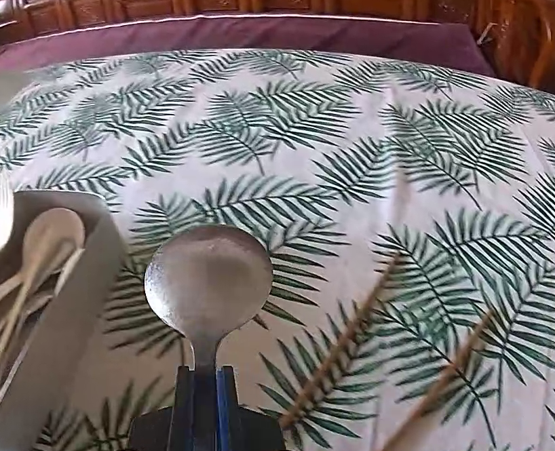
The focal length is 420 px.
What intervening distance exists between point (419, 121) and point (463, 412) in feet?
1.098

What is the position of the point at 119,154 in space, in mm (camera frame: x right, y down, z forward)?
(-172, -82, 436)

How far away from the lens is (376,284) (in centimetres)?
30.0

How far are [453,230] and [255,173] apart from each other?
0.188 m

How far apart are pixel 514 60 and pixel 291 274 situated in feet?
2.519

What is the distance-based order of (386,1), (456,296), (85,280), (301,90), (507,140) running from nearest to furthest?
1. (85,280)
2. (456,296)
3. (507,140)
4. (301,90)
5. (386,1)

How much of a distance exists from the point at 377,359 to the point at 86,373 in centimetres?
19.7

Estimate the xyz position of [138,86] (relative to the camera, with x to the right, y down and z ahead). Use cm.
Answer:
(-19.3, -20.7, 56.2)

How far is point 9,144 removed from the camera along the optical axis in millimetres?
488

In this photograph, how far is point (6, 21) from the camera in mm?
1323

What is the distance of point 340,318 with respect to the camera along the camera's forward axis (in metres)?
0.281

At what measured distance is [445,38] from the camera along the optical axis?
95.4cm

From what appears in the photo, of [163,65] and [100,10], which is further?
[100,10]

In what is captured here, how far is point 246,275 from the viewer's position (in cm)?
14.4

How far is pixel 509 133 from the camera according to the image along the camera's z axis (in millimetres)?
450

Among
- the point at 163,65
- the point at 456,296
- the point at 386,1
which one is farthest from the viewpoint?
the point at 386,1

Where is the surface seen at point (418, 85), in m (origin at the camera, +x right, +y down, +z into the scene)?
(0.197, -0.193, 0.528)

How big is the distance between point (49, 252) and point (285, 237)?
195mm

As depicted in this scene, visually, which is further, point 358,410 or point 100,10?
point 100,10

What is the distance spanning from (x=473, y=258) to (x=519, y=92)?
376 mm

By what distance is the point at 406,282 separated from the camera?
0.301 metres

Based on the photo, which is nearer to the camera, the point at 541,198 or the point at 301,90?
the point at 541,198

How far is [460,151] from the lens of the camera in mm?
418
